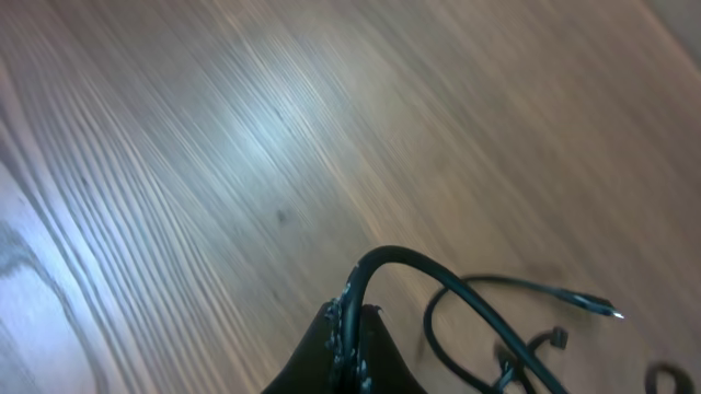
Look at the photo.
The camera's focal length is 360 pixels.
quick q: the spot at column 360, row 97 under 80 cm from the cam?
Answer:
yes
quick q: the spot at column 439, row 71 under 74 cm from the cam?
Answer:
yes
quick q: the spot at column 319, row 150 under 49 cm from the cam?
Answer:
yes
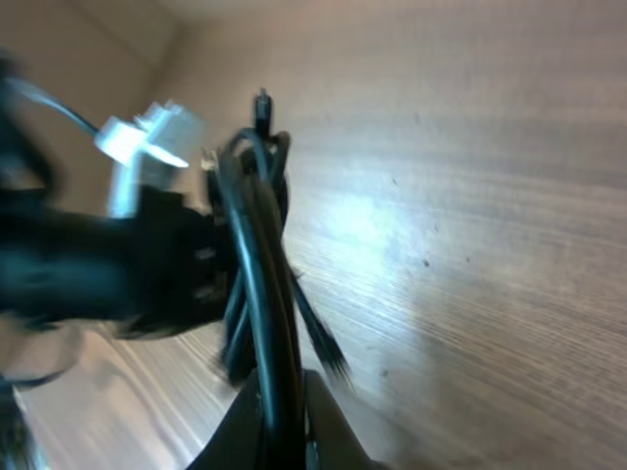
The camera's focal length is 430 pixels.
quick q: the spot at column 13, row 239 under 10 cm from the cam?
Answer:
no
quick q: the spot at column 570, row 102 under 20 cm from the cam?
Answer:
no
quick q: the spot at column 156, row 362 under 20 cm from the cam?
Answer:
no
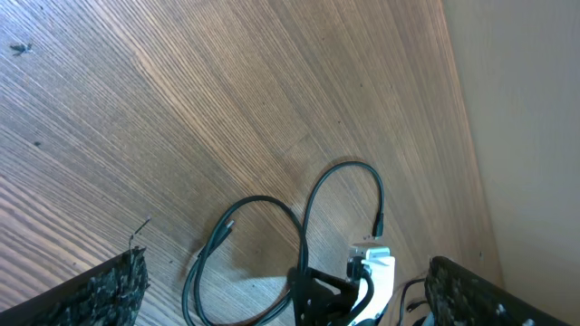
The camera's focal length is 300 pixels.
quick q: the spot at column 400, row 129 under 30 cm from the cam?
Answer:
no
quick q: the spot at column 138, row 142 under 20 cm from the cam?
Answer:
no
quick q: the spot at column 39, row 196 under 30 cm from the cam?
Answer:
yes
